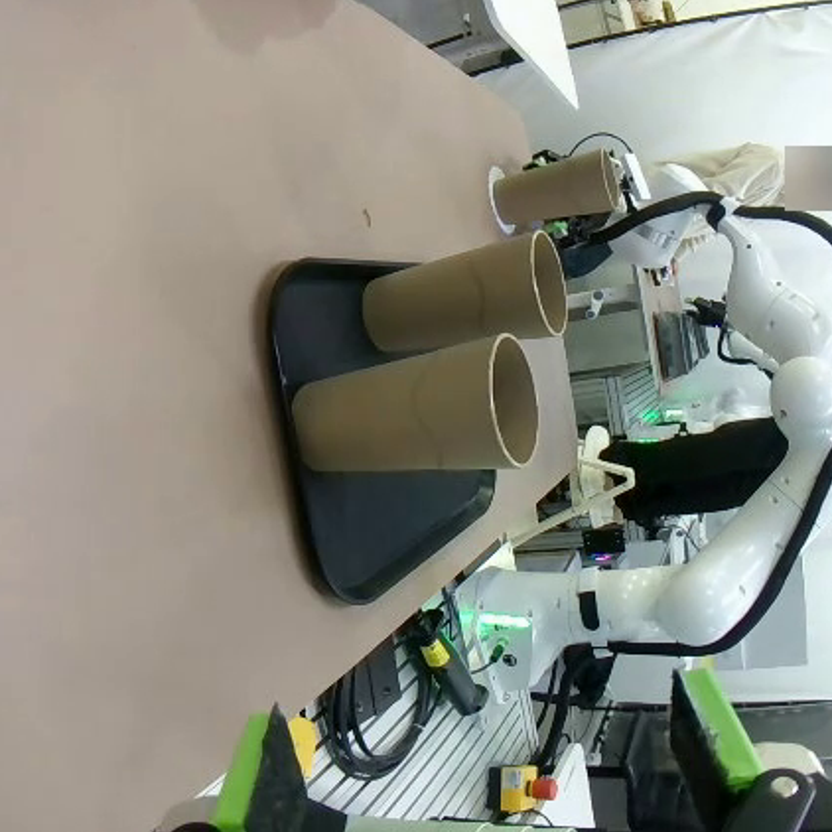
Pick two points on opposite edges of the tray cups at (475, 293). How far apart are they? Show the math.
Real size ≈ 16.5 cm
Edge pixels: (363, 310), (564, 281)
Size in the image = sqrt((564 - 363)^2 + (310 - 281)^2) = 203 px
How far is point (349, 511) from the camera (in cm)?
53.6
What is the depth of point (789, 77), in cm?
253.0
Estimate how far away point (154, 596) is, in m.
0.344
